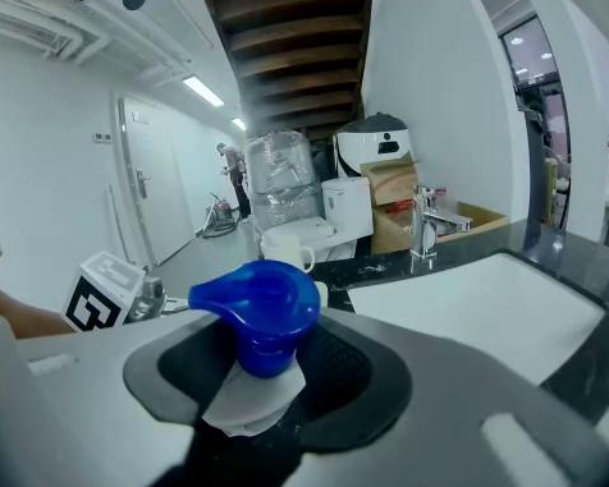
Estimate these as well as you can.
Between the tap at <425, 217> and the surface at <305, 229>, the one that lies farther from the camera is the surface at <305, 229>.
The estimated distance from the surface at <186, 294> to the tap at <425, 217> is 1.62 m.
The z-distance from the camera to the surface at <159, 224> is 1.88 m.
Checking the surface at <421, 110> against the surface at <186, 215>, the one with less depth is the surface at <421, 110>.
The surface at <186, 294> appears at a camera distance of 1.38 m.
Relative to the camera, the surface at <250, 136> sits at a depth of 2.00 m.
